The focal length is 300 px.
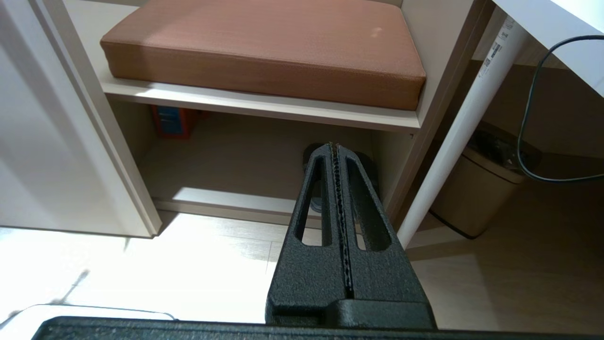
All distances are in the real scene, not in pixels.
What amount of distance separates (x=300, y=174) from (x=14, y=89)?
2.346 feet

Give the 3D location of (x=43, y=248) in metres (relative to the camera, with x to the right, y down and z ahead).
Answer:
(-0.722, 0.210, 0.839)

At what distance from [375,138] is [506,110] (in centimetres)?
49.8

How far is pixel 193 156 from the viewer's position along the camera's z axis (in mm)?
1050

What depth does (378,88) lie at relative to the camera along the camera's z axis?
65.2 centimetres

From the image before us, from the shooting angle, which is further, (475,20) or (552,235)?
(552,235)

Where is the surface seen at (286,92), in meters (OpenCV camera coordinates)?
(-0.042, -0.176, 0.681)

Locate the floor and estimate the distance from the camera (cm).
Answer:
(189, 265), 85.2 cm

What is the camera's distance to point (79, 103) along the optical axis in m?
0.569

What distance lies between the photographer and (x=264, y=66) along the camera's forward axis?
2.110ft

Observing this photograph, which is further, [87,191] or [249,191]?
[249,191]

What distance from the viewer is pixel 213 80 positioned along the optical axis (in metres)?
0.677

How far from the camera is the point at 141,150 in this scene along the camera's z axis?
100.5 cm

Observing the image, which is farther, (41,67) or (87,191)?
(87,191)

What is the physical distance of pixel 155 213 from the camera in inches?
34.61

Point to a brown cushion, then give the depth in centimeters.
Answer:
(264, 42), 66.6 centimeters

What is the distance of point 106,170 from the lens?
0.695 m

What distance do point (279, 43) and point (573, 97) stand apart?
1164 mm

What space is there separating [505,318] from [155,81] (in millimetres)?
1065
